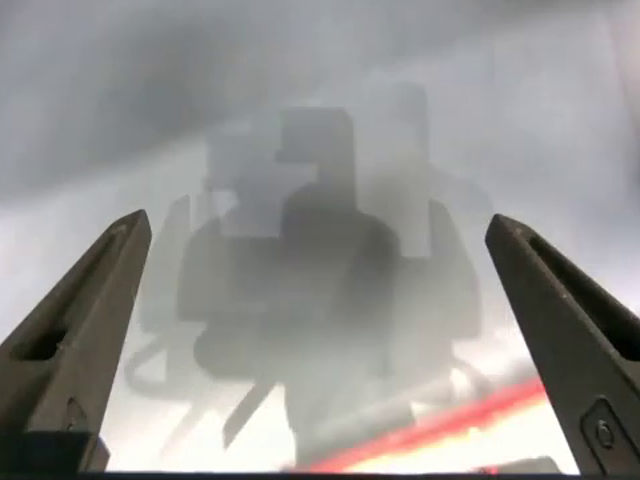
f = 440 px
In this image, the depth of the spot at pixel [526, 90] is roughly 193 mm.
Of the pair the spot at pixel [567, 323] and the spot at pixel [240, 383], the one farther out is the spot at pixel [240, 383].
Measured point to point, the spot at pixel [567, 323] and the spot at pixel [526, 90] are 134 mm apart.
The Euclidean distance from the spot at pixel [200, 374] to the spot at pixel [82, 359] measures 90 mm.
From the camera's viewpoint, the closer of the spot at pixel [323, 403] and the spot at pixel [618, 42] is the spot at pixel [323, 403].
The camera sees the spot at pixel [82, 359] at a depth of 79 mm.
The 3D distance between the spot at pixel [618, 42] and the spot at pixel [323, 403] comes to 199 mm.
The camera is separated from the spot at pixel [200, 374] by 164 mm.
